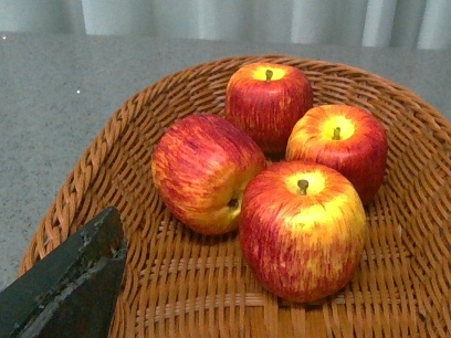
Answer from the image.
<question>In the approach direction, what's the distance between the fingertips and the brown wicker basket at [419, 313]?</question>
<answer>7.9 cm</answer>
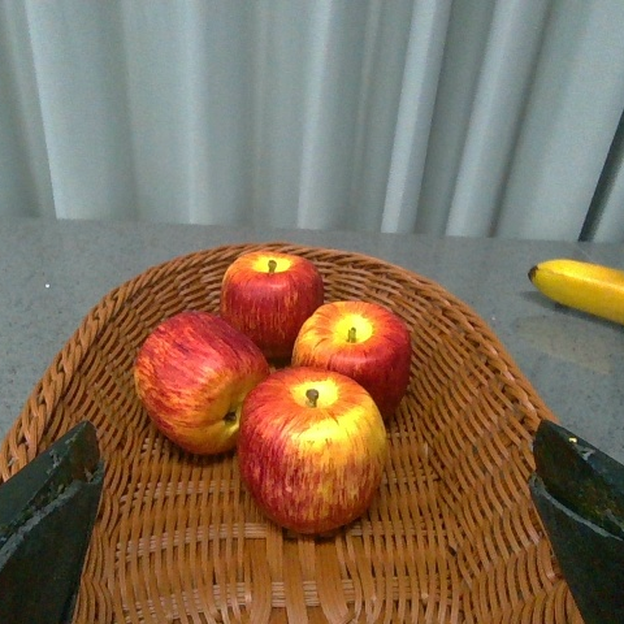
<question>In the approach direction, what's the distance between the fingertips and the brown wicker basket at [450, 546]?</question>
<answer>7.8 cm</answer>
